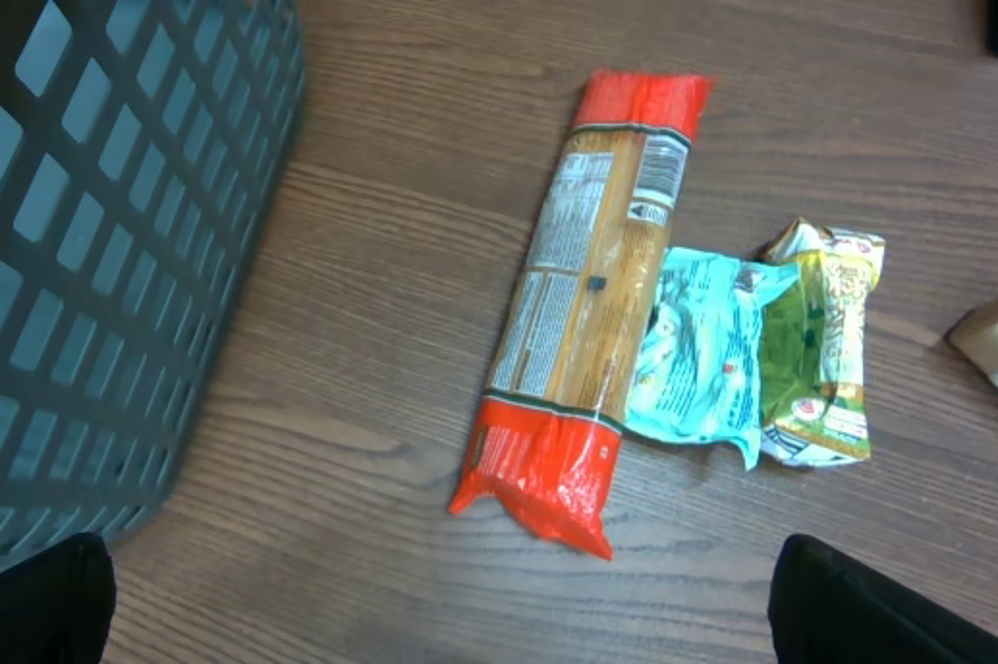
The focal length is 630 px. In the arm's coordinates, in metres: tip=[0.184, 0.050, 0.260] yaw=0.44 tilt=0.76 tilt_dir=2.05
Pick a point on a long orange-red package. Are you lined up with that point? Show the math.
Long orange-red package: pixel (547, 435)
Spot straight below the gripper: (446, 554)
Error right in the picture ≈ 0.053 m
Error up in the picture ≈ 0.060 m
Picture right, in the arm's axes = (cos(yaw), sin(yaw)) = (cos(0.44), sin(0.44)) = (0.905, 0.426)
Picture up, in the arm's axes = (-sin(yaw), cos(yaw)) = (-0.426, 0.905)
Move = error right × picture right + error up × picture up = 0.053 × (0.905, 0.426) + 0.060 × (-0.426, 0.905) = (0.022, 0.077) m
New position = tip + move = (0.184, 0.050) + (0.022, 0.077) = (0.206, 0.127) m
Distance to move = √(0.022² + 0.077²) = 0.080 m
Lined up (within 0.02 m)? 0.080 ≥ 0.02, so no
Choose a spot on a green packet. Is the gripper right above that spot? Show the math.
Green packet: pixel (817, 435)
Spot straight below the gripper: (446, 554)
Error right in the picture ≈ 0.187 m
Error up in the picture ≈ 0.060 m
Picture right, in the arm's axes = (cos(yaw), sin(yaw)) = (cos(0.44), sin(0.44)) = (0.905, 0.426)
Picture up, in the arm's axes = (-sin(yaw), cos(yaw)) = (-0.426, 0.905)
Move = error right × picture right + error up × picture up = 0.187 × (0.905, 0.426) + 0.060 × (-0.426, 0.905) = (0.144, 0.134) m
New position = tip + move = (0.184, 0.050) + (0.144, 0.134) = (0.328, 0.184) m
Distance to move = √(0.144² + 0.134²) = 0.197 m
Lined up (within 0.02 m)? 0.197 ≥ 0.02, so no
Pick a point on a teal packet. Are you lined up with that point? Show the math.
Teal packet: pixel (692, 402)
Spot straight below the gripper: (446, 554)
Error right in the picture ≈ 0.133 m
Error up in the picture ≈ 0.080 m
Picture right, in the arm's axes = (cos(yaw), sin(yaw)) = (cos(0.44), sin(0.44)) = (0.905, 0.426)
Picture up, in the arm's axes = (-sin(yaw), cos(yaw)) = (-0.426, 0.905)
Move = error right × picture right + error up × picture up = 0.133 × (0.905, 0.426) + 0.080 × (-0.426, 0.905) = (0.086, 0.129) m
New position = tip + move = (0.184, 0.050) + (0.086, 0.129) = (0.270, 0.179) m
Distance to move = √(0.086² + 0.129²) = 0.155 m
Lined up (within 0.02 m)? 0.155 ≥ 0.02, so no
